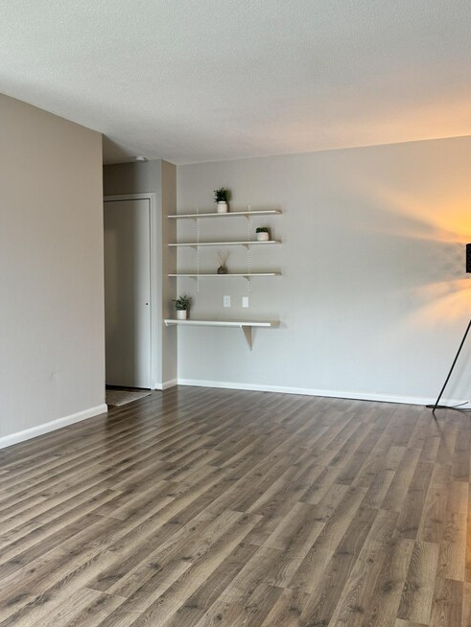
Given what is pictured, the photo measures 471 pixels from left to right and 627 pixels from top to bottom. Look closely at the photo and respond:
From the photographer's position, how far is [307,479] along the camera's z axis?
3354mm

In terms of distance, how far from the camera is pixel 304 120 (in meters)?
4.57

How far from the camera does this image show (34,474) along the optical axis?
3.45m

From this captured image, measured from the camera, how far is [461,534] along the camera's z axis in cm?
266

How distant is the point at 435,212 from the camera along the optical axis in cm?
529

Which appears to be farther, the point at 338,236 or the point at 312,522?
the point at 338,236

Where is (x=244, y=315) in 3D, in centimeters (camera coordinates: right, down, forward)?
(9, 3, 611)

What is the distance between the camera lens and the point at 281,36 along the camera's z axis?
2.99 metres

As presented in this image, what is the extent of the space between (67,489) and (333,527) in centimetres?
151

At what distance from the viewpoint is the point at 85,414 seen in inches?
190

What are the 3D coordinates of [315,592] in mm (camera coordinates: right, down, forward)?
(302, 1060, 2163)

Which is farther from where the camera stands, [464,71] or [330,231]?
[330,231]

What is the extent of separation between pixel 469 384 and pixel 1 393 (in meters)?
4.03

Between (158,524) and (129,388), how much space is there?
3599 mm

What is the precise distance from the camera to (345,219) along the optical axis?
562 cm

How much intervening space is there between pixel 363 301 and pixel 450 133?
172cm

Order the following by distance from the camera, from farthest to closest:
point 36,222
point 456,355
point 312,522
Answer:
point 456,355, point 36,222, point 312,522

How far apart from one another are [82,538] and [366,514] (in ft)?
4.57

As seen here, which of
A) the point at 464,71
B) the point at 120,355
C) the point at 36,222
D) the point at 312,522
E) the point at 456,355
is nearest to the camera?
the point at 312,522

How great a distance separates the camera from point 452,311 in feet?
17.3

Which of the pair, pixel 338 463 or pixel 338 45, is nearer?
pixel 338 45

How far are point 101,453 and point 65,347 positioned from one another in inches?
43.6

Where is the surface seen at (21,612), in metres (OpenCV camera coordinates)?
(-0.76, 1.07, 2.00)
